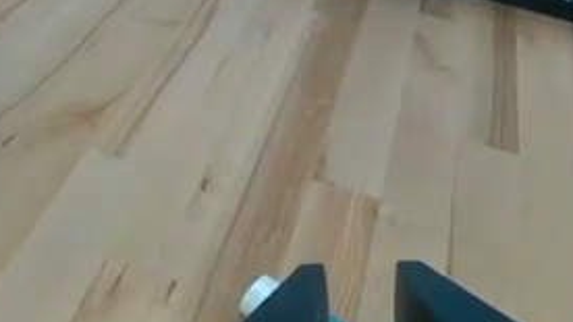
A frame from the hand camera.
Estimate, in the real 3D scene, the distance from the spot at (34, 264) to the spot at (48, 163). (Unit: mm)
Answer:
72 millimetres
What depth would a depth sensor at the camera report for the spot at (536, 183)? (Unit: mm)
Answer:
439 millimetres
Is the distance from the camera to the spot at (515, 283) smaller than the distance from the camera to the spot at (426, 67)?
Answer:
yes
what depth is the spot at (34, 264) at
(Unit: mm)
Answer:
338 millimetres
